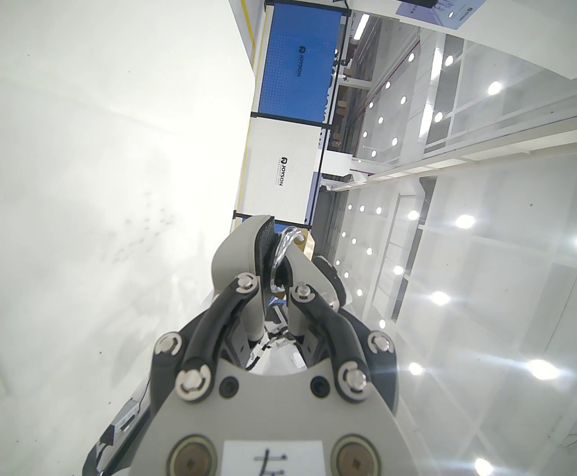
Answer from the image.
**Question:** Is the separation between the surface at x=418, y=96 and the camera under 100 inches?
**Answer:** No.

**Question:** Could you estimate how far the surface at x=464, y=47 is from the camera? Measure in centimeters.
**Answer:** ~453.1 centimeters.

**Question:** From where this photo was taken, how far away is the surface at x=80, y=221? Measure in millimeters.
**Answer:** ~162 millimeters.

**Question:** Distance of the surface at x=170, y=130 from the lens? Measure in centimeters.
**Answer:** ~25.1 centimeters.

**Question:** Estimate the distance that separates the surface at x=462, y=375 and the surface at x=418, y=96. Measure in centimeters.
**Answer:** ~791.7 centimeters.

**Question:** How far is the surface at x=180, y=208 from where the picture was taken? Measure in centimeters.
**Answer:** ~31.8 centimeters.

